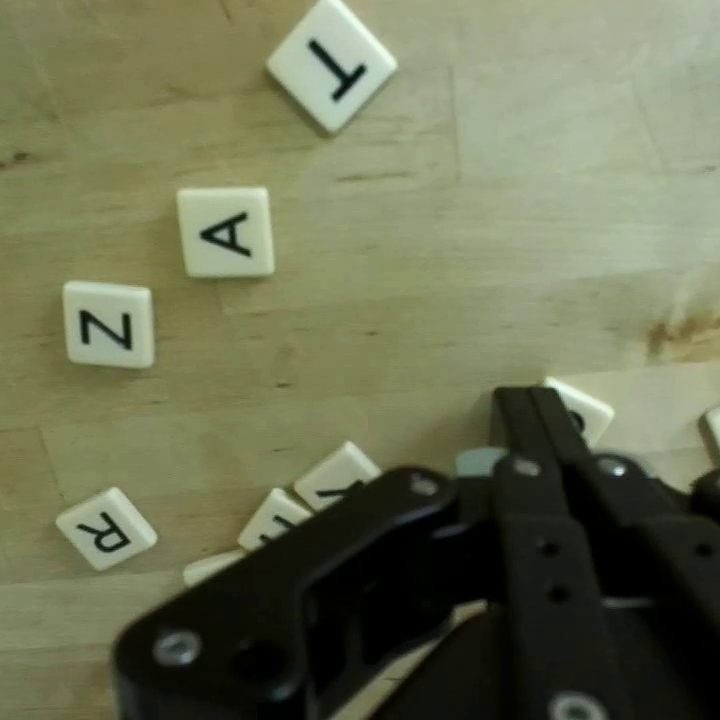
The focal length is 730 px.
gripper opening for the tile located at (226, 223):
1.9 centimetres
